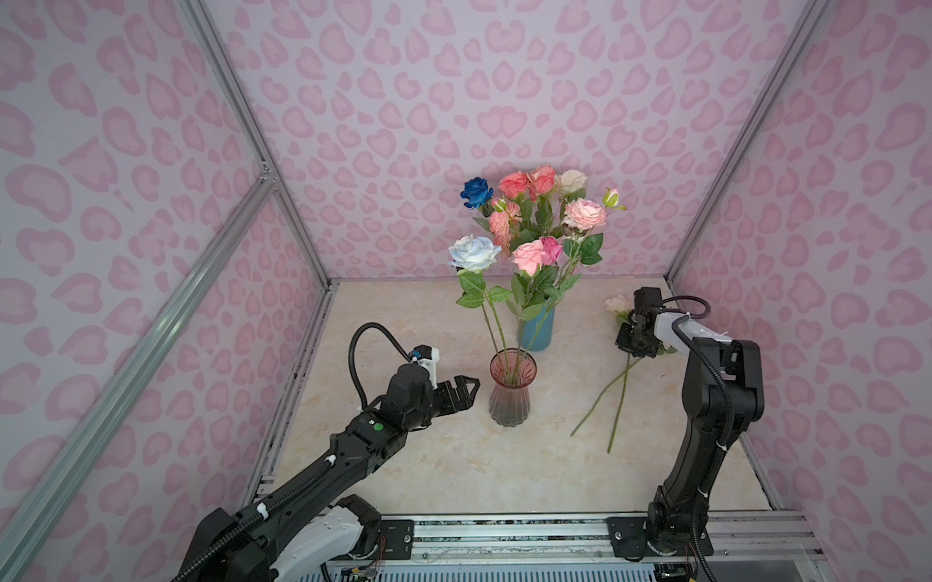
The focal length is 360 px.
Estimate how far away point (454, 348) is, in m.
1.058
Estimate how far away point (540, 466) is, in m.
0.846
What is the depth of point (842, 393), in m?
0.695
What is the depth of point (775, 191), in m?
0.841
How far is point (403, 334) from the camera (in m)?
1.095
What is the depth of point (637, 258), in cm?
121.2
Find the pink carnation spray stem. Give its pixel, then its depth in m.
(501, 221), 0.763 m
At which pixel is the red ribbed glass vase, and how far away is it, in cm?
(512, 370), 82.2 cm
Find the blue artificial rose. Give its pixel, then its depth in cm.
(477, 193), 79.3 cm
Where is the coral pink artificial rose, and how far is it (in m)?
(512, 184), 0.814 m
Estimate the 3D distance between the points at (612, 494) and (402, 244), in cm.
89.7
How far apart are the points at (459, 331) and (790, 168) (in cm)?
88.9
